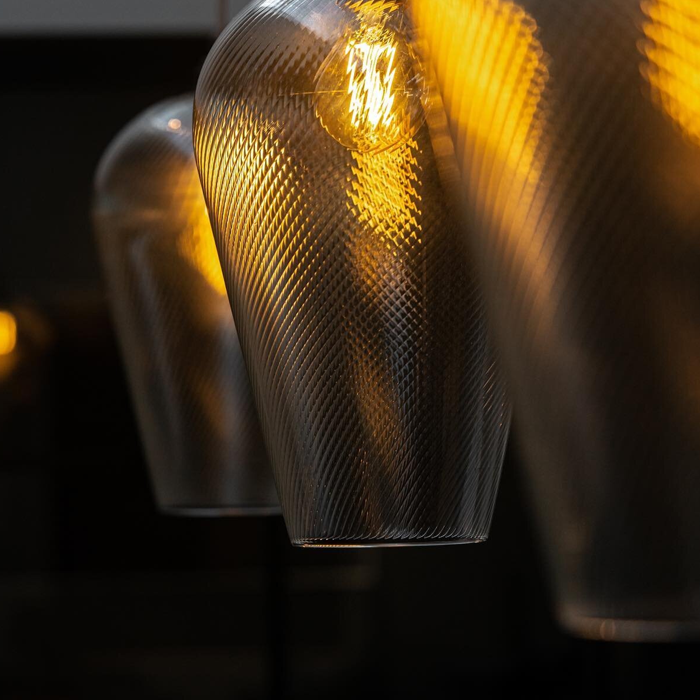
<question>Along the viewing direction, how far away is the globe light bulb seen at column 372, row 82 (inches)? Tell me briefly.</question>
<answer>That's 55.6in.</answer>
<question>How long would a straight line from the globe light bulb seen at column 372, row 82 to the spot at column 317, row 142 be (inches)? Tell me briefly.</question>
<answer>~2.1in</answer>
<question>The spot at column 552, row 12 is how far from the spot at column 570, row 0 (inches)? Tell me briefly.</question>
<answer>0.4in</answer>
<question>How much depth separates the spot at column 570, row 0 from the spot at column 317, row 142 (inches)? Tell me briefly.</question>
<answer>That's about 16.1in.</answer>
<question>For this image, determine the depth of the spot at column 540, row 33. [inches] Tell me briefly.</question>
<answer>Estimated at 39.4in.</answer>
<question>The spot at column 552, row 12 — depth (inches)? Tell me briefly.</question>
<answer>Depth: 39.1in.</answer>
